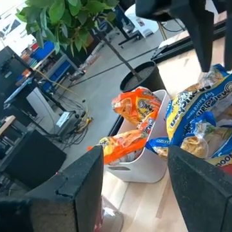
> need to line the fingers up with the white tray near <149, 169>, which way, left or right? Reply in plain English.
To center on the white tray near <149, 169>, the arm must translate right.
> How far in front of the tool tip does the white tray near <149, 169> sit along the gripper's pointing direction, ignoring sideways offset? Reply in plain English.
Projected onto the approach axis, the distance from the fingertips to the white tray near <149, 169> comes to 23.5 centimetres.
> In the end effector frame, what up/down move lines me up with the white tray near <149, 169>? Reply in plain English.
The TCP, moving up or down in the tool frame to center on the white tray near <149, 169>, needs to go 16.5 centimetres down.
